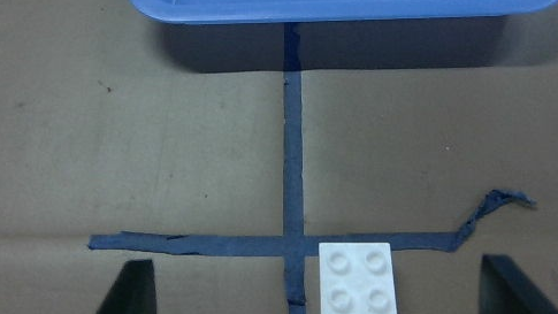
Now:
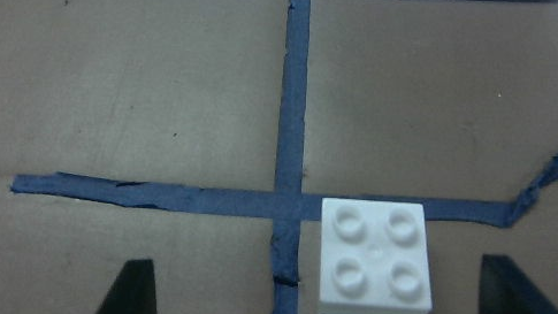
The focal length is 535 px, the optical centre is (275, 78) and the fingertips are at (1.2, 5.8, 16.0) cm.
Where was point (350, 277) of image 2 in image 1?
[341, 299]
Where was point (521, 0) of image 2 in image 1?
[465, 66]
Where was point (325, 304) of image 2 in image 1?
out of view
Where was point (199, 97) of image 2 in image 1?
[221, 163]
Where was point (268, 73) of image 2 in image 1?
[272, 140]
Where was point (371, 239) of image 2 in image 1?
[354, 272]
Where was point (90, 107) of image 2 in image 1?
[139, 177]
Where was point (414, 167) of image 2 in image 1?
[385, 209]
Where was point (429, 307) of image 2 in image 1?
out of view
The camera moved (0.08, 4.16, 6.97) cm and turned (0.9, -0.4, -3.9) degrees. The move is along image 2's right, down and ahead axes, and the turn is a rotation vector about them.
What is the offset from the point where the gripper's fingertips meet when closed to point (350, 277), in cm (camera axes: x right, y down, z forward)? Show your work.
Same point in image 1: (341, 299)
Lens distortion: small
With the camera's turn undone = (341, 299) rotated by (-0.9, 0.4, 3.9) degrees = (330, 313)
Shift in y = 313 − 277 = 36 px
Pixels from centre = 313 − 78 = 235 px
Depth = (focal length × move down − pixels from centre × move ahead) ÷ shift = (535 × 4.16 − 235 × 6.97) ÷ 36 = (2225.6 − 1637.95) ÷ 36 = 587.65 ÷ 36 = 16.3 cm
Right of the camera = (x − centre x) × depth ÷ focal length = (350 − 275) × 16.3 ÷ 535 = 2.3 cm
Down from the camera = (y − centre y) × depth ÷ focal length = (277 − 78) × 16.3 ÷ 535 = 6.1 cm
From the fingertips = (right, down, depth) − fingertips = (2.3, 6.1, 16.3) − (1.2, 5.8, 16.0) = (1.1, 0.3, 0.3) cm
Between the fingers? yes
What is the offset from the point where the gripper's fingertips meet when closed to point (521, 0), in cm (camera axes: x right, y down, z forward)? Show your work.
Same point in image 1: (465, 66)
Lens distortion: small
With the camera's turn undone = (465, 66) rotated by (-0.9, 0.4, 3.9) degrees = (469, 87)
Shift in y = 87 − 0 = 87 px
Pixels from centre = 87 − 78 = 9 px
Depth = (focal length × move down − pixels from centre × move ahead) ÷ shift = (535 × 4.16 − 9 × 6.97) ÷ 87 = (2225.6 − 62.73) ÷ 87 = 2162.87 ÷ 87 = 24.9 cm
Right of the camera = (x − centre x) × depth ÷ focal length = (521 − 275) × 24.9 ÷ 535 = 11.4 cm
Down from the camera = (y − centre y) × depth ÷ focal length = (0 − 78) × 24.9 ÷ 535 = -3.6 cm
From the fingertips = (right, down, depth) − fingertips = (11.4, -3.6, 24.9) − (1.2, 5.8, 16.0) = (10.2, -9.4, 8.9) cm
Between the fingers? no
